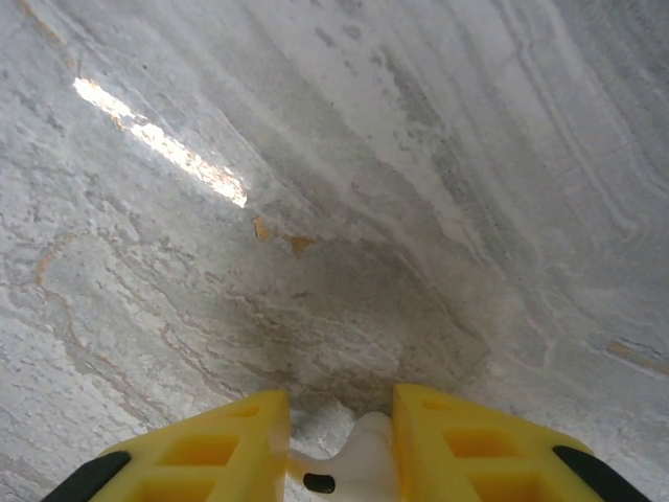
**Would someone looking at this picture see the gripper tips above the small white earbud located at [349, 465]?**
yes

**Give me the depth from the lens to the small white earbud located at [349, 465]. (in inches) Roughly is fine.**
3 inches

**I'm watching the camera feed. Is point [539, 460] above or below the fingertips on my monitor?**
below

